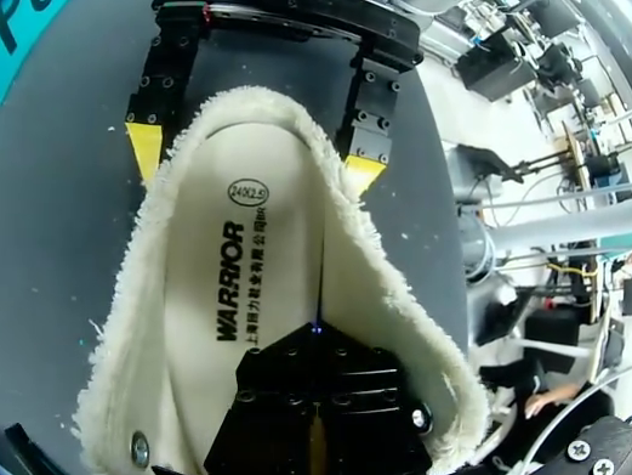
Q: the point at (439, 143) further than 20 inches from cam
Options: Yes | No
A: No
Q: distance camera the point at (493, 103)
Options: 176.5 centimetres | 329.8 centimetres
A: 176.5 centimetres
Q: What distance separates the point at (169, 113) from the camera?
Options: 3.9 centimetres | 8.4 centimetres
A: 8.4 centimetres
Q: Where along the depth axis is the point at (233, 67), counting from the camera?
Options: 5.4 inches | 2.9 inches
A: 5.4 inches
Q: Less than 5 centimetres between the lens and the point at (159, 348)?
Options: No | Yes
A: No
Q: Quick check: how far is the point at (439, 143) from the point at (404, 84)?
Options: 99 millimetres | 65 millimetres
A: 65 millimetres
